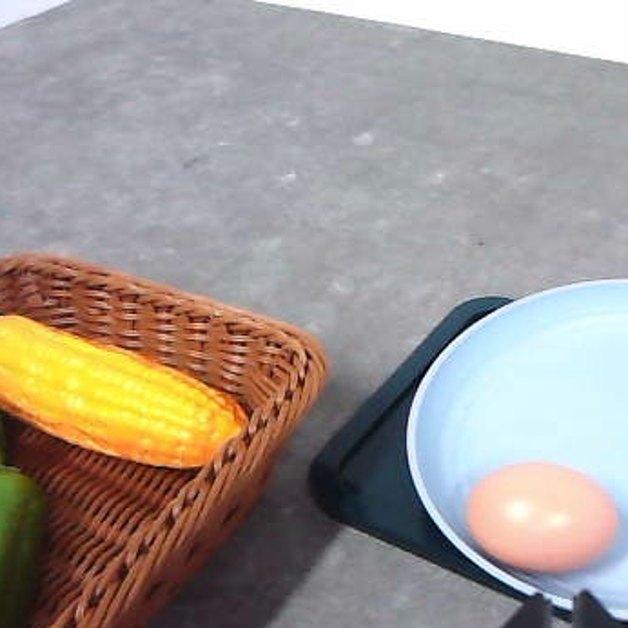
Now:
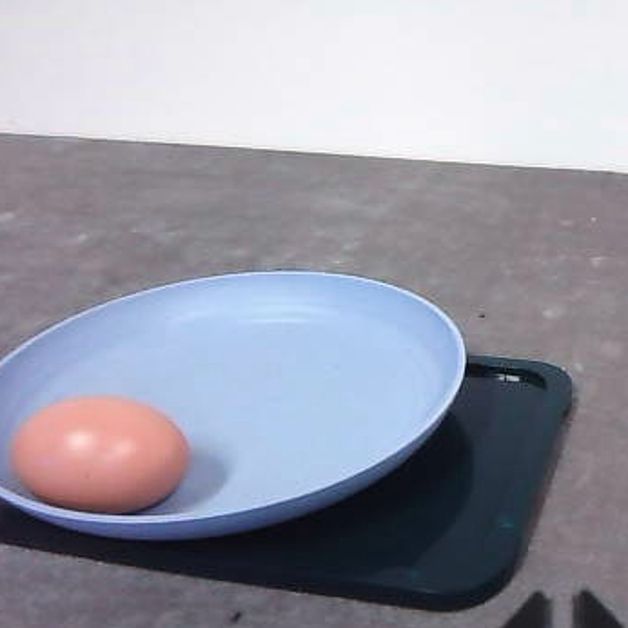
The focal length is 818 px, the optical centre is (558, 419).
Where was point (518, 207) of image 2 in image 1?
out of view
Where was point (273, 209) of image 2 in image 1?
[615, 151]
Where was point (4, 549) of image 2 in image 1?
[444, 574]
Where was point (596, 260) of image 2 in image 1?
out of view
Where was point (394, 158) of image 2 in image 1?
out of view
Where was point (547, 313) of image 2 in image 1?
out of view
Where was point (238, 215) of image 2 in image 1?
[582, 157]
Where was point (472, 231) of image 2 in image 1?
out of view
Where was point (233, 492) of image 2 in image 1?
out of view
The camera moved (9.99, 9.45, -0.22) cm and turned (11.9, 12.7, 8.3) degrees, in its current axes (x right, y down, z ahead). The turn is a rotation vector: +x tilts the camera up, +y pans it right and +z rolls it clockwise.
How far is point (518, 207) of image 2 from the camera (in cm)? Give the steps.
In image 1: out of view, so can't triangulate
Depth: about 62.3 cm
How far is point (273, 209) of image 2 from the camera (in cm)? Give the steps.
In image 1: (615, 151)
Lens distortion: small
Without the rotation = (615, 151) rotated by (-11.9, -12.7, -8.3) degrees = (408, 335)
Parallax in x = 408 - 273 = 135 px
Pixels from centre = 408 - 558 = -150 px
Depth = (focal length * move right - pixels from centre * move ahead) / parallax = (818 * 9.99 - (-150) * (-0.22)) / 135 = (8171.82 - 33) / 135 = 8138.82 / 135 = 60.3 cm
